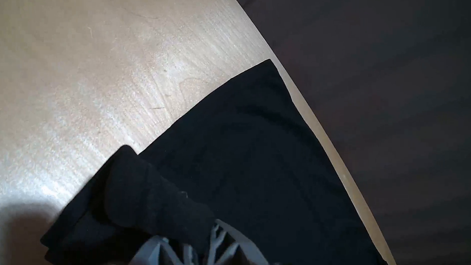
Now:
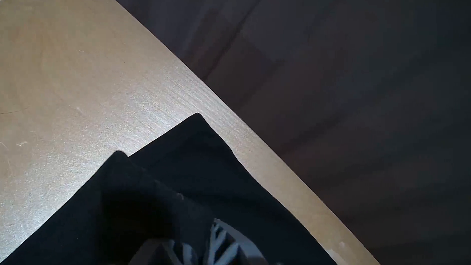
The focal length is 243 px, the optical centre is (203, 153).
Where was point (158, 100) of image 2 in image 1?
[240, 42]
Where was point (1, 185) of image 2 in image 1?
[146, 73]
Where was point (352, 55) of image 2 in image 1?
[331, 51]
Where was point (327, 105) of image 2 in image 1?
[303, 91]
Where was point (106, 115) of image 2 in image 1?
[211, 42]
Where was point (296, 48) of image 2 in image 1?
[286, 37]
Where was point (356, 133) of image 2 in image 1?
[322, 117]
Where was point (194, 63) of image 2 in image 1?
hidden
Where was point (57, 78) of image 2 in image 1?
[175, 3]
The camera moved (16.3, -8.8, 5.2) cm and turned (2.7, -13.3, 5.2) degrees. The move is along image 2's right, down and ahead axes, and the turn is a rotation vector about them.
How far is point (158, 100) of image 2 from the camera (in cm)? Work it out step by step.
Match in image 1: (240, 42)
Lens distortion: small
Corrected for the turn = (240, 42) rotated by (-2.7, 13.3, -5.2) degrees = (289, 44)
Disparity in x = 289 - 158 = 131 px
Pixels from centre = 289 - 203 = 86 px
Depth = (focal length * move right - pixels from centre * move ahead) / disparity = (243 * 16.3 - 86 * 5.2) / 131 = (3960.9 - 447.2) / 131 = 3513.7 / 131 = 26.8 cm
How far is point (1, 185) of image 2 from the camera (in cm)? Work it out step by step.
Match in image 1: (146, 73)
Lens distortion: too large to triangulate
Depth: about 18.3 cm
